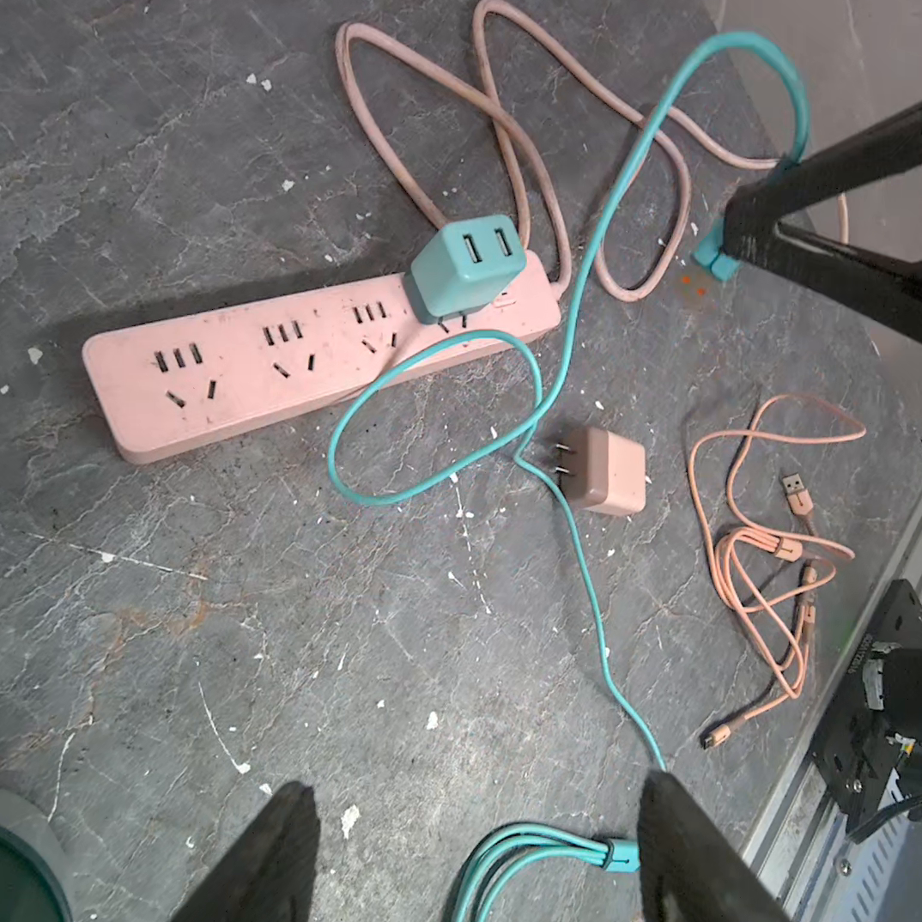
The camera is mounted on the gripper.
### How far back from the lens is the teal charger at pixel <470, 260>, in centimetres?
24.4 cm.

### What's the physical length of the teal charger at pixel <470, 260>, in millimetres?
56 mm.

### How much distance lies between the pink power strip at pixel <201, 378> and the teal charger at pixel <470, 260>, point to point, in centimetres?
11.8 cm.

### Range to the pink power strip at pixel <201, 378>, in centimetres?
22.3 cm.

